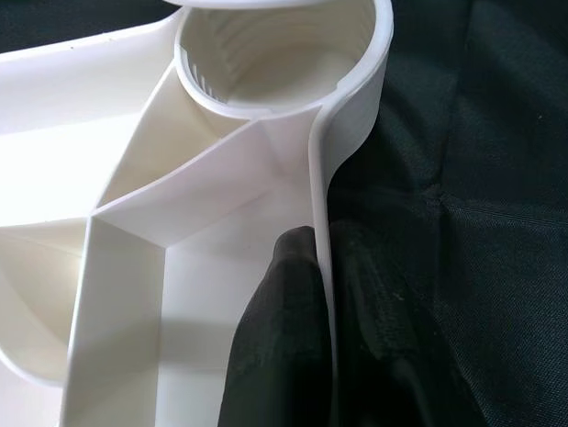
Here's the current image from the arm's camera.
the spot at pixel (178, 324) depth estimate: 122mm
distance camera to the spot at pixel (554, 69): 118mm
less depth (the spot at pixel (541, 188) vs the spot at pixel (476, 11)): the spot at pixel (541, 188)
